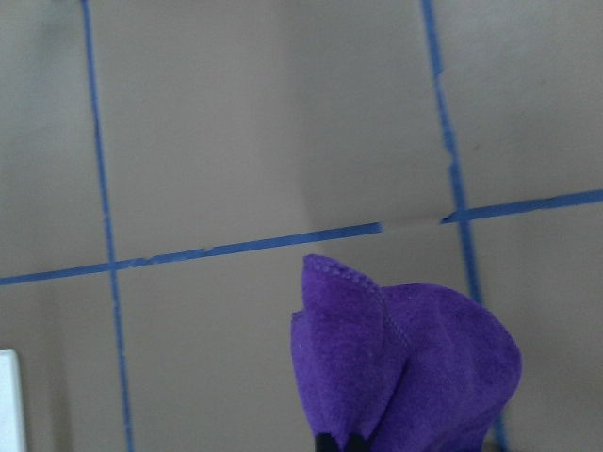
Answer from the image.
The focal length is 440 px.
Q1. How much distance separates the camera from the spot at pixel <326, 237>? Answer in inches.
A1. 16.8 in

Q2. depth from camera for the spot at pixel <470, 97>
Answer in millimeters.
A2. 384 mm

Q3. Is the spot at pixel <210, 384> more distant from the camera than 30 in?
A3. no

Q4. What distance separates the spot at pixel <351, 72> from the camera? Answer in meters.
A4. 0.424 m

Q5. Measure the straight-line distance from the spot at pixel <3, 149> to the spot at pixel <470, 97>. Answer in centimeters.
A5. 59.8 cm

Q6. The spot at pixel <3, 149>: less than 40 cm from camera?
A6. no

